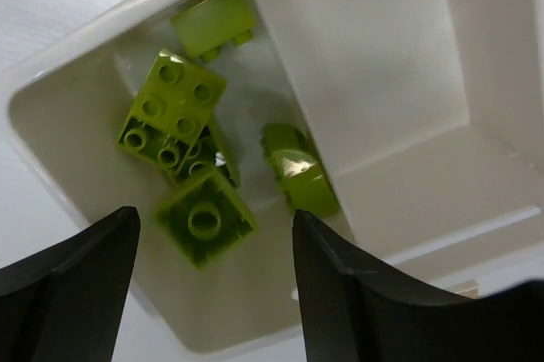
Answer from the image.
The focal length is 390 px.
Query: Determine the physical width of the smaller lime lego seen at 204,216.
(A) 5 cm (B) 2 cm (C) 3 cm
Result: (C)
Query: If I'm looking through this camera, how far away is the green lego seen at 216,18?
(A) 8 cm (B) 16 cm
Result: (B)
